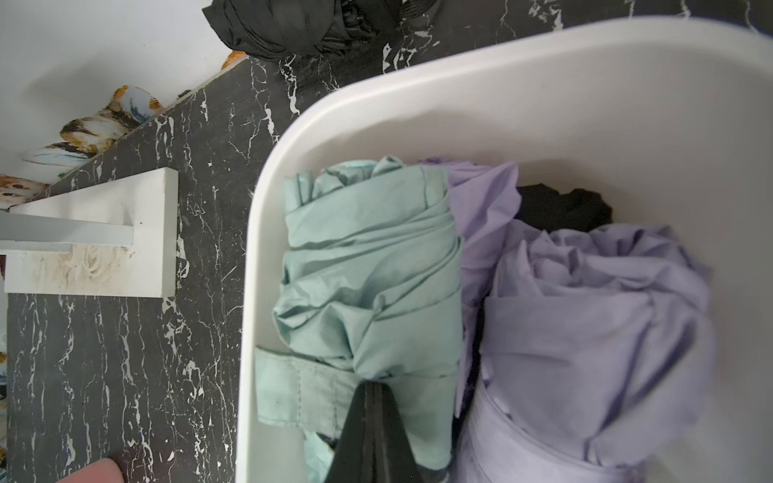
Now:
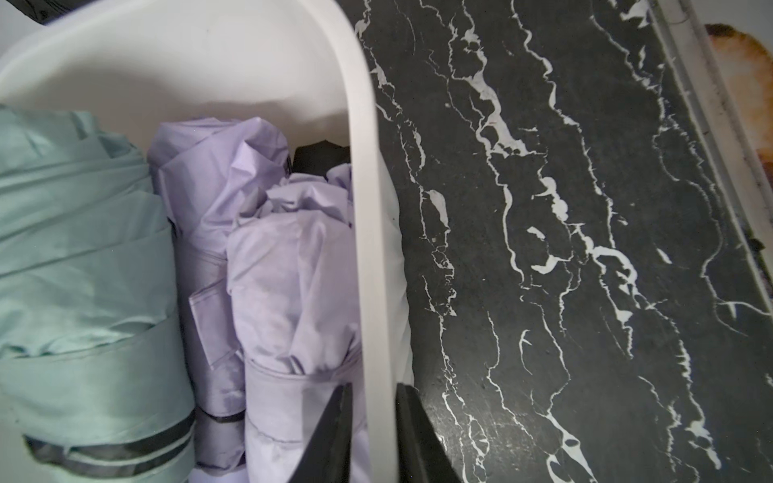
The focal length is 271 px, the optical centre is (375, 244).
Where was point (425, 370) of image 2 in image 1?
hidden
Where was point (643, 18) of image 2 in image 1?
out of view
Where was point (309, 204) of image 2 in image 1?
[657, 284]
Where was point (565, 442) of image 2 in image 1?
out of view
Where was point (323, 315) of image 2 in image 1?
[662, 415]
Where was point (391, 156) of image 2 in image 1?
hidden
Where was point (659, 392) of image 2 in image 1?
out of view
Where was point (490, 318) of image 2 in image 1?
hidden
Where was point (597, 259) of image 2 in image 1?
out of view
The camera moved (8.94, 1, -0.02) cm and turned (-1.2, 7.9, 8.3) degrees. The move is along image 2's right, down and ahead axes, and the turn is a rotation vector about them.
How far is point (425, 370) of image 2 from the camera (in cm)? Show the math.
Match in image 1: hidden, so can't triangulate
Depth by eye: about 19.7 cm
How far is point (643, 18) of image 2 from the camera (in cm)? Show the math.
Match in image 1: out of view, so can't triangulate
Depth by eye: about 16.3 cm
